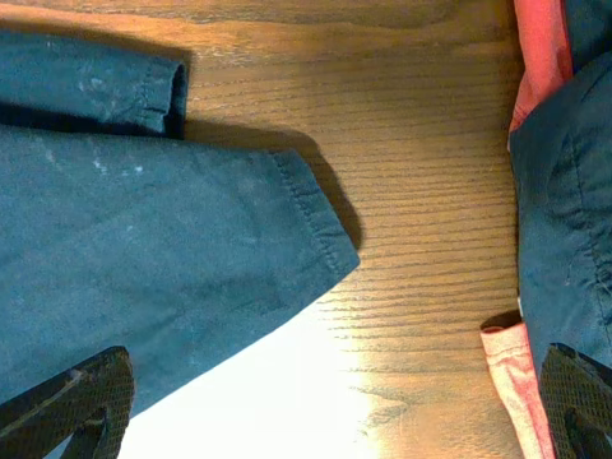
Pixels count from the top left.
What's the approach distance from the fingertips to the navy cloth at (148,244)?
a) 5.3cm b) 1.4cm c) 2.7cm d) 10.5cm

d) 10.5cm

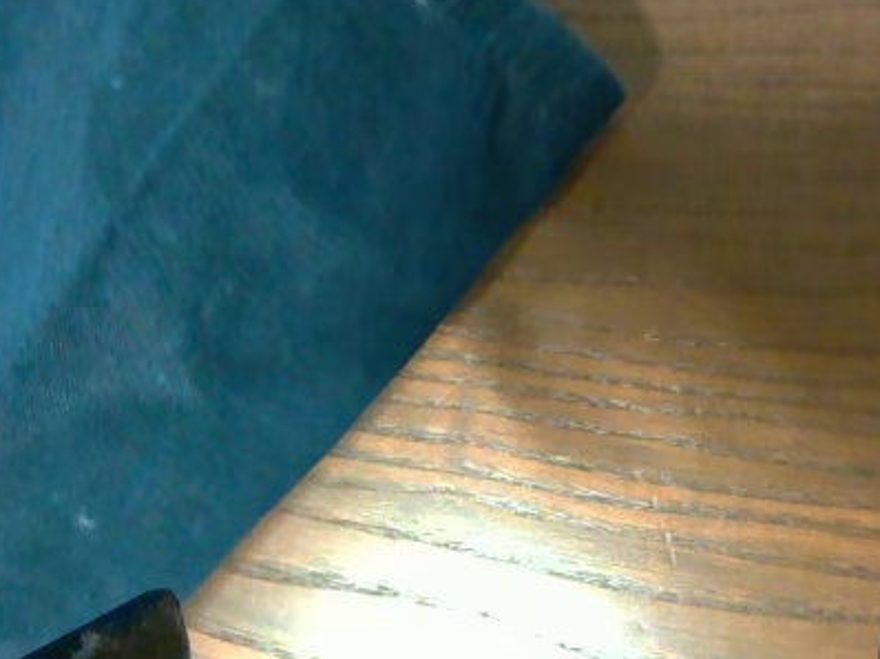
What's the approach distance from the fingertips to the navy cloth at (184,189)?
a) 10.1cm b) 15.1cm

a) 10.1cm

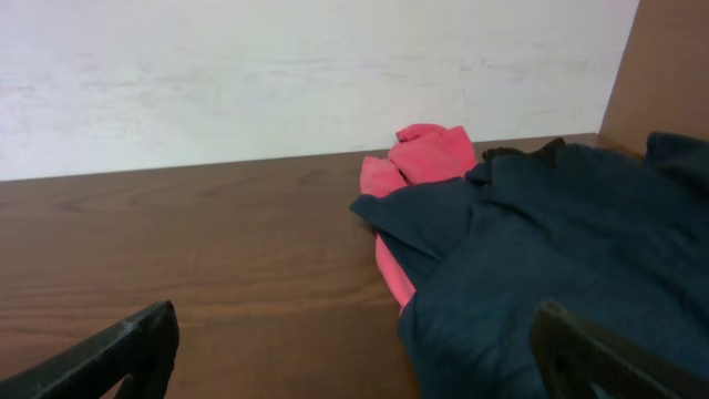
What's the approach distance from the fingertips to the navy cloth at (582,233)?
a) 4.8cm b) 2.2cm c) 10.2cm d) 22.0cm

d) 22.0cm

